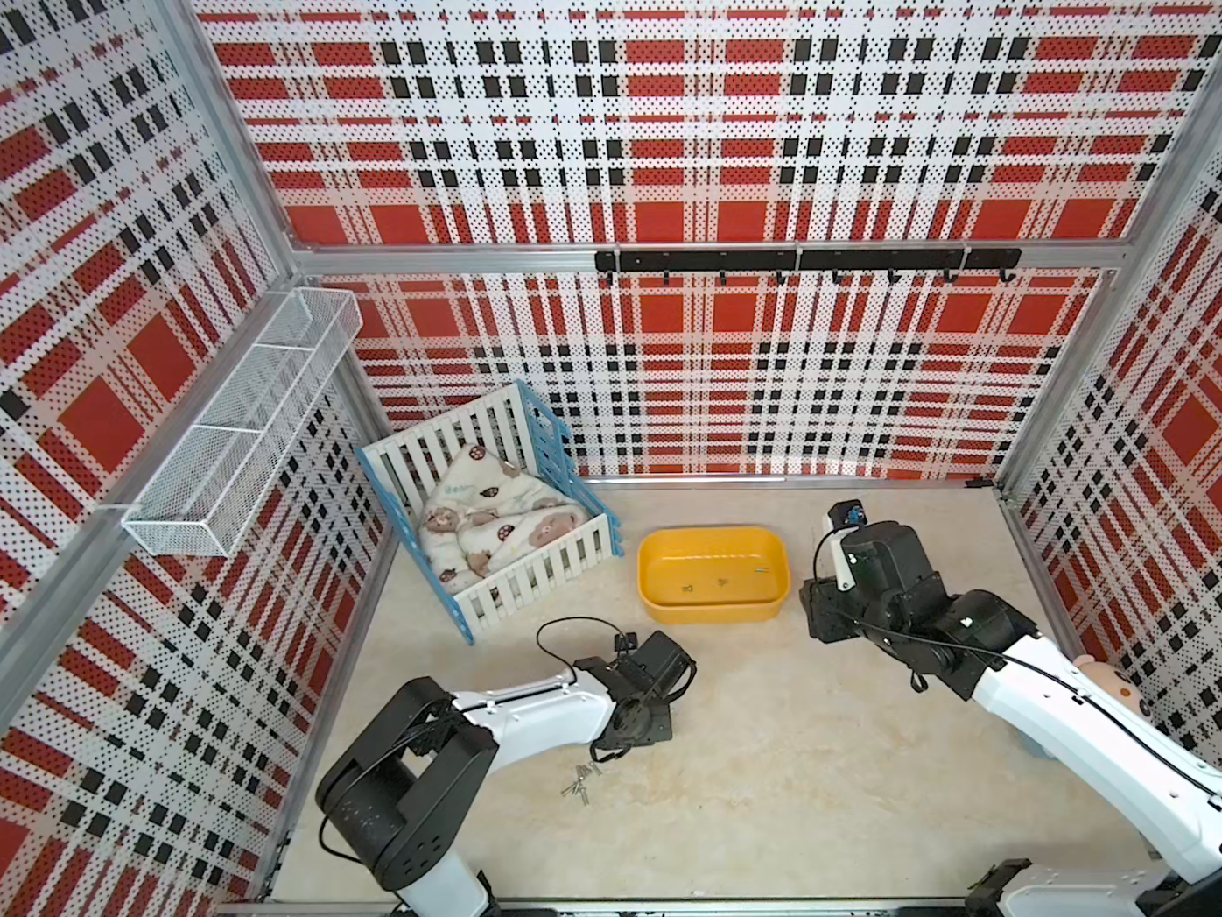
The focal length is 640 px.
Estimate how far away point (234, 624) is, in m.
0.814
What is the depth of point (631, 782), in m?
0.879
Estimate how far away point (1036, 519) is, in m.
1.199
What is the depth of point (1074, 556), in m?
1.086
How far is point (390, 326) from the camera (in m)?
1.024
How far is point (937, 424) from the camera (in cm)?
119.7
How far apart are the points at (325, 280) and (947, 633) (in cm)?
98.2
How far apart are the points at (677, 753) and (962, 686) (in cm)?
47.7
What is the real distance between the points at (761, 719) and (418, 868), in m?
0.562
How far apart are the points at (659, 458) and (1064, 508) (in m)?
0.732
